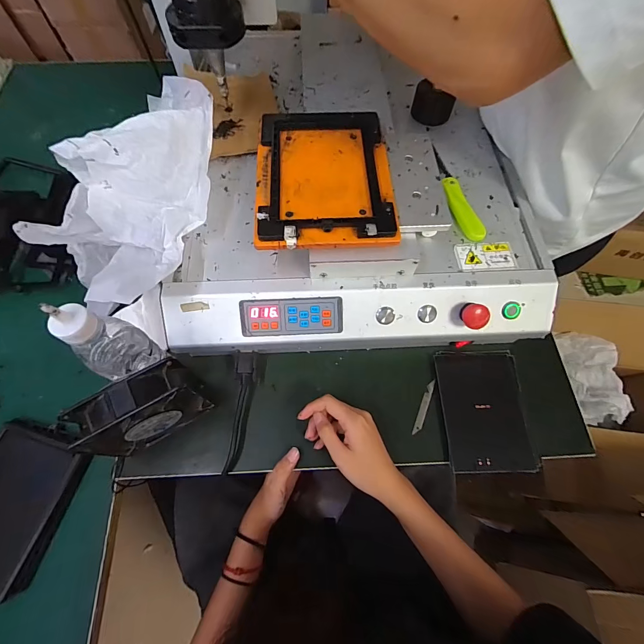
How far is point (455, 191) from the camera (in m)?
0.418
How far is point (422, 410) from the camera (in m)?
0.431
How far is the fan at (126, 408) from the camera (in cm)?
38.0
